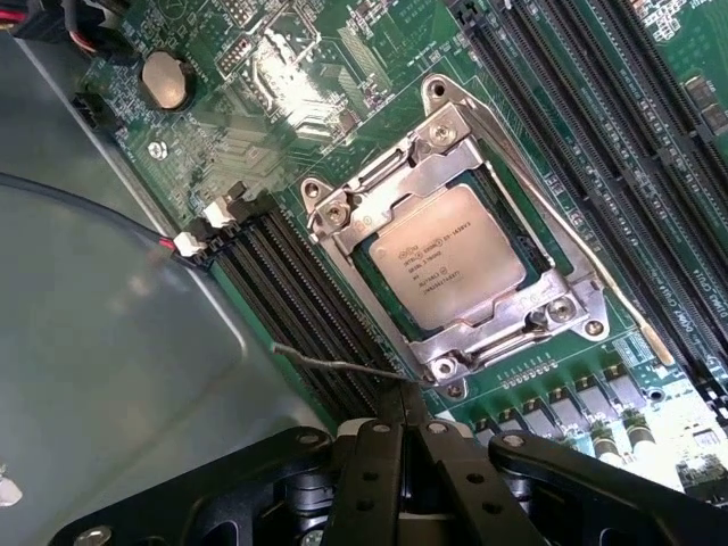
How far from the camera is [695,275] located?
0.135 m

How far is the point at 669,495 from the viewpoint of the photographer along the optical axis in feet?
0.265

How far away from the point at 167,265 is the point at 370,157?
0.094 meters

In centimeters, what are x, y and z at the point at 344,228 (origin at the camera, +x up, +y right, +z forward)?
(1.8, -0.7, 16.4)

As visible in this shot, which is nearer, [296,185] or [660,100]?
[660,100]

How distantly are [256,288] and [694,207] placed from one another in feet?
0.509

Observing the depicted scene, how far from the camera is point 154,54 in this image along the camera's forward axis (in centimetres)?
16.7

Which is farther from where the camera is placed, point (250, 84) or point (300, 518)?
point (250, 84)

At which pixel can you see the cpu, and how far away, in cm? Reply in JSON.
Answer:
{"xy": [461, 254], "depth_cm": 15.1}

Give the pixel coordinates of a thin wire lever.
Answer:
(342,364)

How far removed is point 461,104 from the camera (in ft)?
0.457

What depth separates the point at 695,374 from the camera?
0.469ft

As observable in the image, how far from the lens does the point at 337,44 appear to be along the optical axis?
14.9 centimetres

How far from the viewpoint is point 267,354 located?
199mm

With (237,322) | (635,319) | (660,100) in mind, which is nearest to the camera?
(660,100)

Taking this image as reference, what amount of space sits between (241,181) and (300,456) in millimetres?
116

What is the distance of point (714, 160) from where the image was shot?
12.5 cm

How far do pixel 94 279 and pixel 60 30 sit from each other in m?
0.087

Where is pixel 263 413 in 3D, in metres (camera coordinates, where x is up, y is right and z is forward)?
(-0.056, -0.041, 0.185)
